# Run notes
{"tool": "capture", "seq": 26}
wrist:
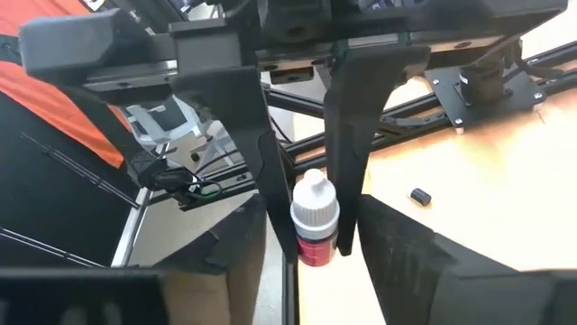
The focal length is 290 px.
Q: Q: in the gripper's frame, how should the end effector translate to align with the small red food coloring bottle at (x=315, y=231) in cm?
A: right by 0.1 centimeters; down by 0.9 centimeters
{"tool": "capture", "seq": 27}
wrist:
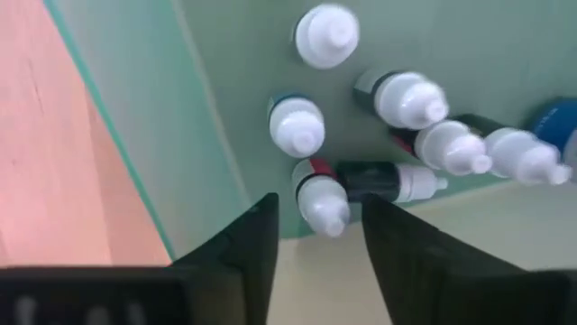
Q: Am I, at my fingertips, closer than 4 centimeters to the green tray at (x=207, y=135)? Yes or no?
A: no
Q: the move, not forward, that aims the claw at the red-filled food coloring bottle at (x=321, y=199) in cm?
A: right by 0.1 centimeters; up by 0.9 centimeters
